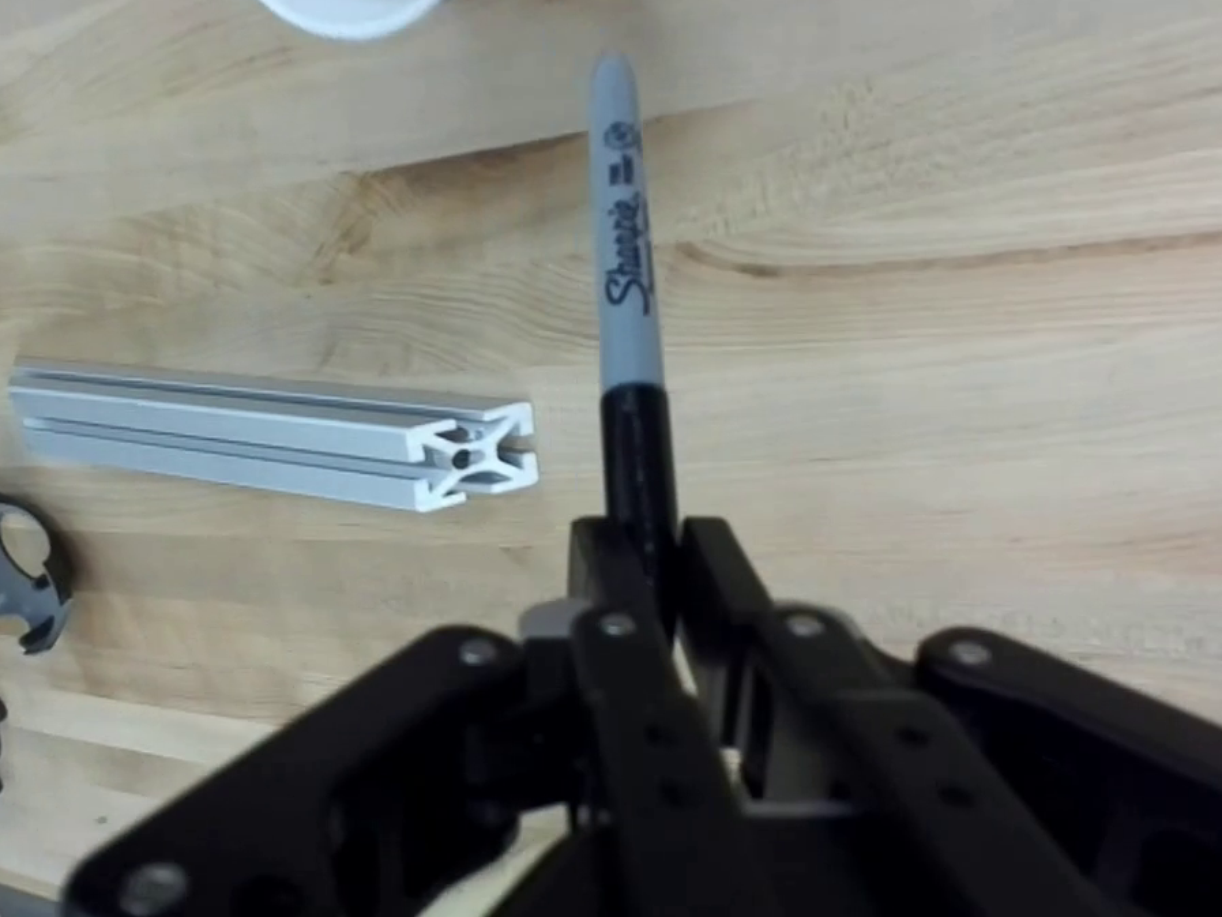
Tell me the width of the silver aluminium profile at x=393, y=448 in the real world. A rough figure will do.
The silver aluminium profile at x=393, y=448: about 5 cm.
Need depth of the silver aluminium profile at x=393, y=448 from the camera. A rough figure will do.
40 cm from the camera.
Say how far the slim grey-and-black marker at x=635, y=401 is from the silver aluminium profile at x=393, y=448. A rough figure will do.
Roughly 23 cm in a straight line.
